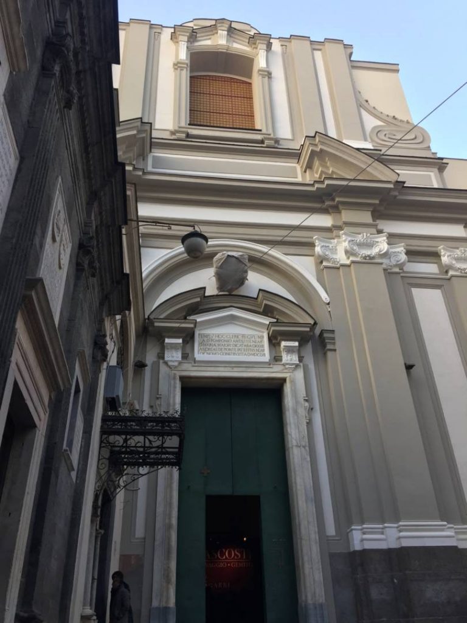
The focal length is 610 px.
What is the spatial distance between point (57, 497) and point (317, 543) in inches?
205

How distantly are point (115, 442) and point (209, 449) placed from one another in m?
2.72

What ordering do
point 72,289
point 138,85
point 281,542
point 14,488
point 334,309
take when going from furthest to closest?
point 138,85, point 334,309, point 281,542, point 72,289, point 14,488

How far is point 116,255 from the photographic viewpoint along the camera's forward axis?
6.75 metres

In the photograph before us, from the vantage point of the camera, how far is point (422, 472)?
30.7 feet

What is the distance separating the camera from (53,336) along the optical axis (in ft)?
14.8

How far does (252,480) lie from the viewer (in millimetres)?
9836

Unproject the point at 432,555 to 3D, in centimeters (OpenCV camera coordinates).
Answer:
(284, 349, 864)

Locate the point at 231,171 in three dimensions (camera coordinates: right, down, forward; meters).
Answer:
(-0.03, -3.06, 13.23)

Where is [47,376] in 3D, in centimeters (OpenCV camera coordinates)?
(-145, 50, 472)

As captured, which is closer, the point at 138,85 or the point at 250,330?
the point at 250,330

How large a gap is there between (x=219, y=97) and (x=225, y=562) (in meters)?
11.0

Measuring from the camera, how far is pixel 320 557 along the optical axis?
29.4 feet

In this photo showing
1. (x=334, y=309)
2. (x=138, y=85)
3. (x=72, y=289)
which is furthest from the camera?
(x=138, y=85)

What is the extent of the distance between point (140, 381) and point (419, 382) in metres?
4.85

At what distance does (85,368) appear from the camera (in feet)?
20.1

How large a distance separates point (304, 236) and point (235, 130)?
12.1 ft

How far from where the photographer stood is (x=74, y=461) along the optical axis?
5.81m

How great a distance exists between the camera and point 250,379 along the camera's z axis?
34.2 feet

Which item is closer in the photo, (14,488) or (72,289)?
(14,488)

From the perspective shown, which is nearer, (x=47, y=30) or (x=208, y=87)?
(x=47, y=30)

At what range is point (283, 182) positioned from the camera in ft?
41.0

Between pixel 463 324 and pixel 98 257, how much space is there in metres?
7.71
